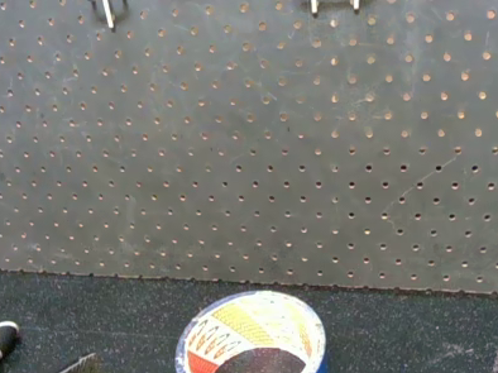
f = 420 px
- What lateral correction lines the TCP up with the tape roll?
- Left 1.4 in.
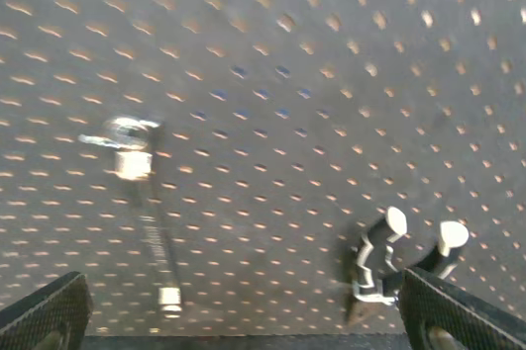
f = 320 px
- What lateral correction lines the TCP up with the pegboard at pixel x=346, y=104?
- Right 2.3 in.
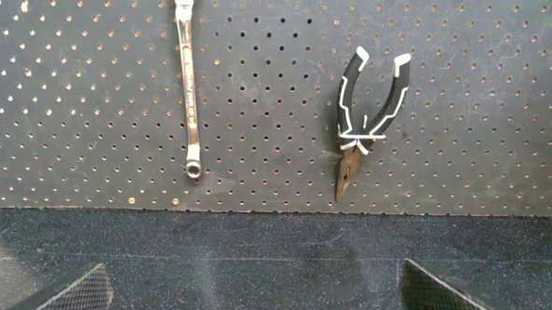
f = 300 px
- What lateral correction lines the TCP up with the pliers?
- Right 4.1 in.
